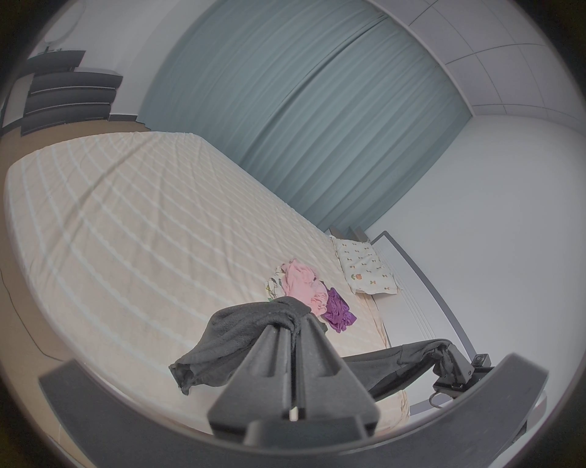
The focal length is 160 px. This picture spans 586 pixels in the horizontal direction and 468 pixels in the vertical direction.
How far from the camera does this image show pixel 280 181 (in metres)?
1.65

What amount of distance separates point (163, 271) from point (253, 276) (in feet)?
0.97

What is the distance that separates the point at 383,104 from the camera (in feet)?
3.91

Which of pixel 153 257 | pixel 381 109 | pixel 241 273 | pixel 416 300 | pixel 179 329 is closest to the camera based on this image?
pixel 179 329

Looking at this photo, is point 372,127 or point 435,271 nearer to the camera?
point 435,271

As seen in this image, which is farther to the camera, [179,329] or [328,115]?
[328,115]

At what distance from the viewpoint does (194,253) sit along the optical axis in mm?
449

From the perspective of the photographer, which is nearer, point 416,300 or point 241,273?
point 241,273

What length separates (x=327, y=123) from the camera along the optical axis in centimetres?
134.5

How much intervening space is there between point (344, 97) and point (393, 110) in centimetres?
53.7

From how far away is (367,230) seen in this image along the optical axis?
5.974 feet

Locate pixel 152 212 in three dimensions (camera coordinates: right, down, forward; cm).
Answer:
(-46.3, -7.2, 41.8)

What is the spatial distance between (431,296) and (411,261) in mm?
343

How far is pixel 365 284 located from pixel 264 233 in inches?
30.42

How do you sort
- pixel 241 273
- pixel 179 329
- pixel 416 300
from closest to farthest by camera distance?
pixel 179 329
pixel 241 273
pixel 416 300

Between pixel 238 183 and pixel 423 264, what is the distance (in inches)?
58.40

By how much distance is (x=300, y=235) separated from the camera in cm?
112.9

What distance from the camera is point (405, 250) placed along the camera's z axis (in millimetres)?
1193

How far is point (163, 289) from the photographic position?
311 mm

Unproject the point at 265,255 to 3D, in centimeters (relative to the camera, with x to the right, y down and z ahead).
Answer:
(-11.8, 9.5, 69.6)

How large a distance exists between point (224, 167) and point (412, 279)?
1.61 metres

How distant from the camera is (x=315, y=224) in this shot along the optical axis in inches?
73.72

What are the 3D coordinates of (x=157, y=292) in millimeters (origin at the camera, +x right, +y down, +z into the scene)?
(-322, 140, 295)
